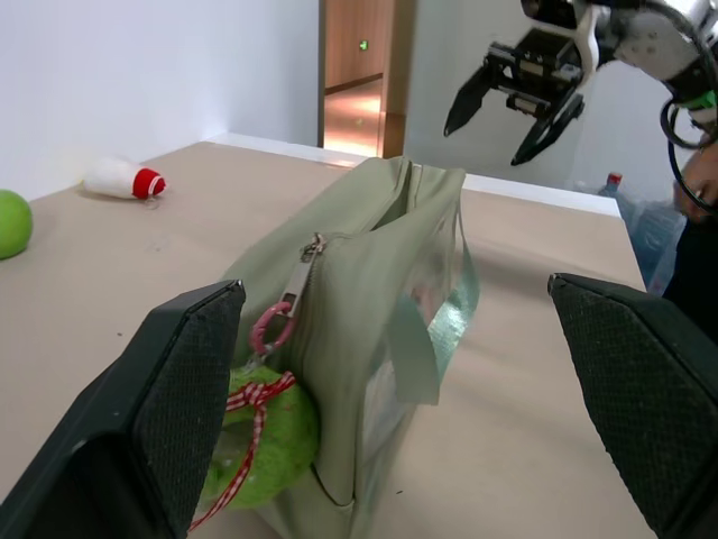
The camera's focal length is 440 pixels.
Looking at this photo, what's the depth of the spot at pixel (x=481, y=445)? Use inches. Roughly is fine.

Roughly 11 inches.

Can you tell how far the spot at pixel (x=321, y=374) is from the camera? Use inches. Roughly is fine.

Estimated at 6 inches.

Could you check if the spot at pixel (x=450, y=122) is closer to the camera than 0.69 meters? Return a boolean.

true

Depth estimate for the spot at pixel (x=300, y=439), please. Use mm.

160 millimeters or so.

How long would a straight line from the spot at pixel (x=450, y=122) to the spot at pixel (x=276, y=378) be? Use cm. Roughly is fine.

Around 31 centimeters.

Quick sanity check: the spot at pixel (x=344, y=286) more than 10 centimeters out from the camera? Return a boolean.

true

